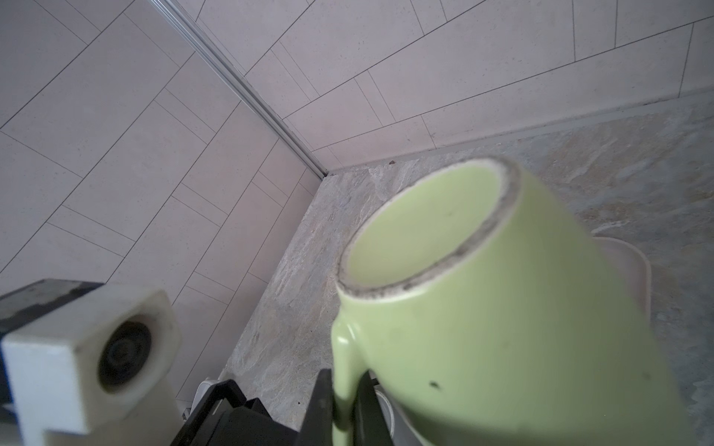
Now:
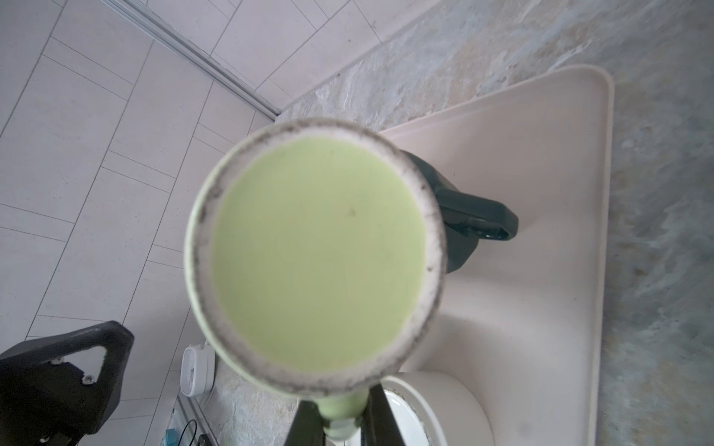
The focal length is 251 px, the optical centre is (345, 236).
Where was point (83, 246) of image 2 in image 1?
[136, 263]
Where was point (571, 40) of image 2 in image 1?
[612, 214]
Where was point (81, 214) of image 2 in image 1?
[143, 234]
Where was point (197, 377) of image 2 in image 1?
hidden
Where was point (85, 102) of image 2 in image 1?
[175, 141]
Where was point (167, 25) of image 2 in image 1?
[256, 92]
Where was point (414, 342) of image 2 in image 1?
moved
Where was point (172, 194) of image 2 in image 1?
[222, 228]
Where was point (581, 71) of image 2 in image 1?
[621, 242]
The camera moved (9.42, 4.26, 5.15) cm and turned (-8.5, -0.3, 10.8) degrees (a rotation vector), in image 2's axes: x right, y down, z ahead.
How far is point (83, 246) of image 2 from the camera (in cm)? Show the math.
In image 1: (136, 263)
Lens distortion: small
Without the rotation = (136, 263) rotated by (8.5, 0.3, -10.8) degrees = (147, 264)
Parallax in x = 147 − 83 = 64 px
Pixels from centre = 147 − 345 = -198 px
Depth = (focal length × move right − pixels from centre × move ahead) / parallax = (251 × 9.42 − (-198) × 5.15) / 64 = (2364.42 − (-1019.7)) / 64 = 3384.12 / 64 = 52.9 cm
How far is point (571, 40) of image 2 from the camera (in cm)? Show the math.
In image 1: (612, 214)
Lens distortion: small, but non-square pixels can throw off triangulation
Depth by eye ≈ 23.5 cm
